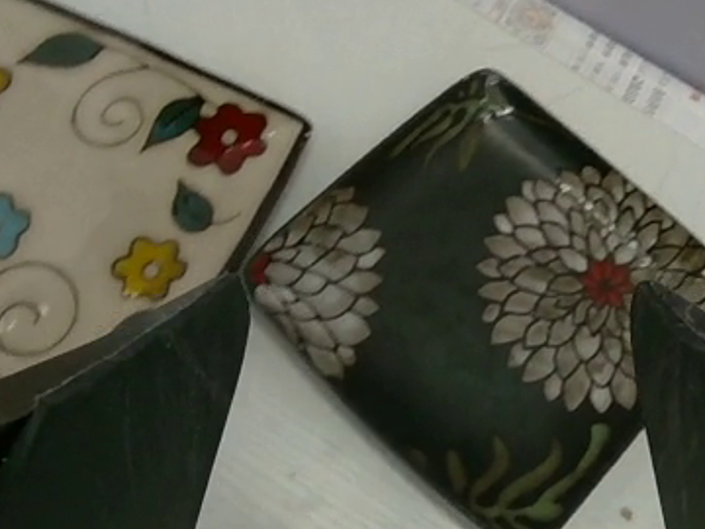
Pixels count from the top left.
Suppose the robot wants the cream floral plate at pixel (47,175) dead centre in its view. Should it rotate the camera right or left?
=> left
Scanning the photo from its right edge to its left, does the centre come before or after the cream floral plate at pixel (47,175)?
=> before
